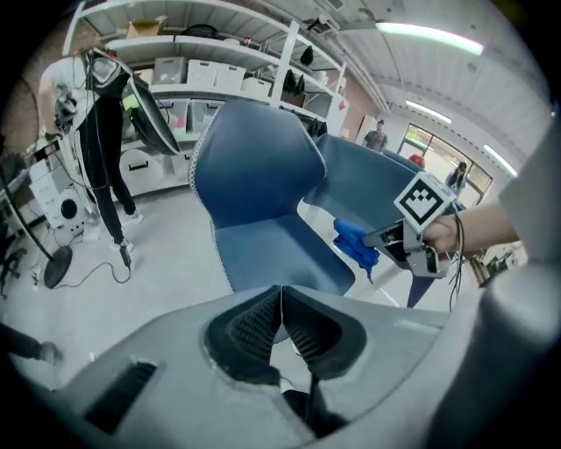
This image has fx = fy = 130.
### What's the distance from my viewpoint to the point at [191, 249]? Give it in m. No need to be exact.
0.81 meters.

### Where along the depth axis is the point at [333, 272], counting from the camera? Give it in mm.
405 millimeters.

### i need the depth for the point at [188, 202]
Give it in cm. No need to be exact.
112 centimeters.

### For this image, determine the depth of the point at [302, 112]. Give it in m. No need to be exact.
1.41 meters.

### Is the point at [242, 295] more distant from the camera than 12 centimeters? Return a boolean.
False

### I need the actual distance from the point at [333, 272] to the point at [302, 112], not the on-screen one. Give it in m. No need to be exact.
1.88 meters.

